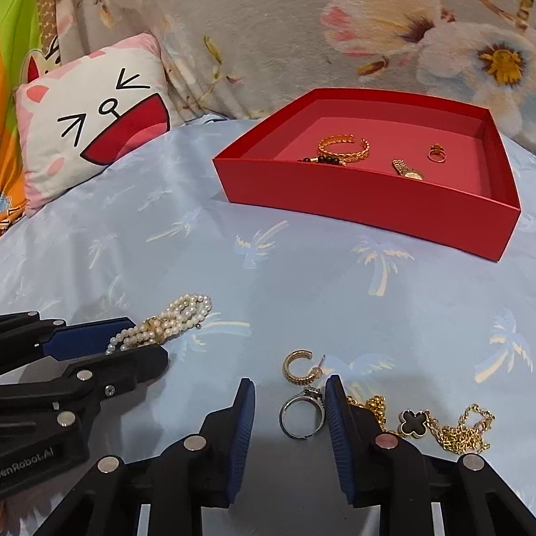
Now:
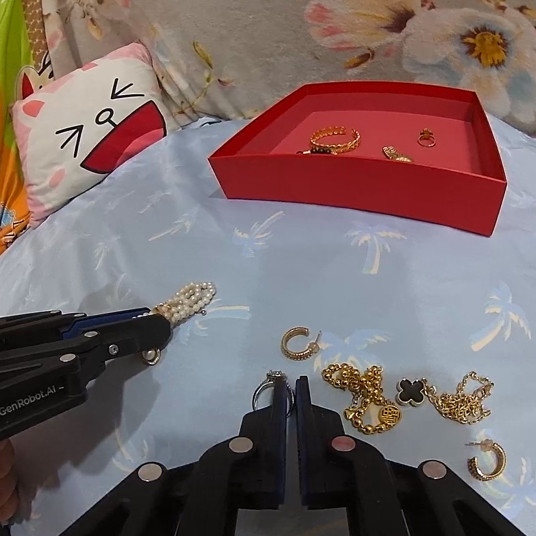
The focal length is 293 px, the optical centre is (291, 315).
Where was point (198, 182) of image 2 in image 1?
[201, 183]
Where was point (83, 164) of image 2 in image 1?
[83, 154]
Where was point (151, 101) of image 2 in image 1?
[157, 94]
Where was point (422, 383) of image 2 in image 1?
[425, 415]
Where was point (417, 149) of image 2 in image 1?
[427, 164]
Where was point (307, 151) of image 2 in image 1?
[314, 158]
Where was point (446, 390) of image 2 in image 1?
[448, 423]
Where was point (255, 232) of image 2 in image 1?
[258, 242]
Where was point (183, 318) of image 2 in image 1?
[176, 334]
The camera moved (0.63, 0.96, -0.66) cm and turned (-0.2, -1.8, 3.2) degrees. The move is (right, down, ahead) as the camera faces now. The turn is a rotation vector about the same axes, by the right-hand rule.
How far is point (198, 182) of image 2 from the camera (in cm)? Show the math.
Match in image 1: (201, 183)
Lens distortion: too large to triangulate
Depth by eye: about 30.1 cm
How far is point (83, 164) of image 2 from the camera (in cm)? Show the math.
Match in image 1: (83, 154)
Lens distortion: too large to triangulate
Depth by eye: about 39.0 cm
